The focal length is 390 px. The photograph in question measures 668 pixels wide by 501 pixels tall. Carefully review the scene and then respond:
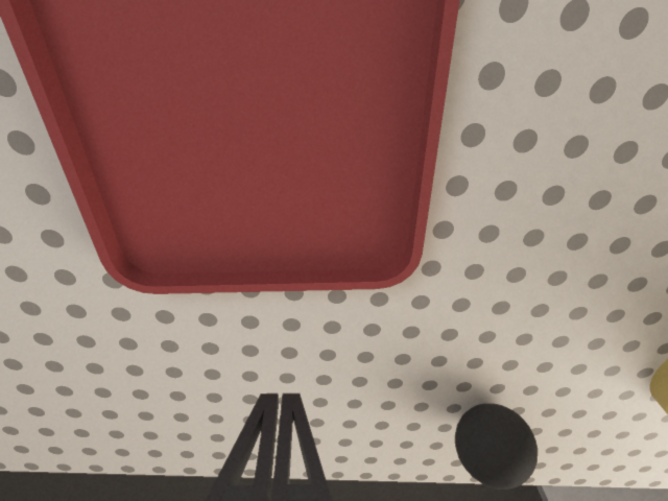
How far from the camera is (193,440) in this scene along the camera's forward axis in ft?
1.057

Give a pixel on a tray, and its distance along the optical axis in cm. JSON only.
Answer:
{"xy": [243, 135], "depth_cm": 18.2}

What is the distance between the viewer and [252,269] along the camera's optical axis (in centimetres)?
22.4

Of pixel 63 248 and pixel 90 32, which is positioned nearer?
pixel 90 32

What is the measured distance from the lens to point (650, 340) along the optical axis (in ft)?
0.895

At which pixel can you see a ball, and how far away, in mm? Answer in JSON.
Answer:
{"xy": [496, 446], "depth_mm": 263}

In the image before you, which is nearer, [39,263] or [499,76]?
[499,76]

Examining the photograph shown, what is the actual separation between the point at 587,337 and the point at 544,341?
29mm

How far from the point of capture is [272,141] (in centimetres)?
18.4

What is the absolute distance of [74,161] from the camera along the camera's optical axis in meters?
0.176

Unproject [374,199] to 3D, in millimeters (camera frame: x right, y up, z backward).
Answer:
(21, 26, -202)

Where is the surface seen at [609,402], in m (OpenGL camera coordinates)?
(0.220, -0.121, -0.311)

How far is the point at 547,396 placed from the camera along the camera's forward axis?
11.96 inches

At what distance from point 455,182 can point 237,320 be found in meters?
0.156

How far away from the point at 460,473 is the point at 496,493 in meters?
1.963

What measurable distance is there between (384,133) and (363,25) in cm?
4.5

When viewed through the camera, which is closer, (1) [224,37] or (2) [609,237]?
(1) [224,37]

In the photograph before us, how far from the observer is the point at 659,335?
0.270 meters

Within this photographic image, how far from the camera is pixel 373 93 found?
0.173 meters
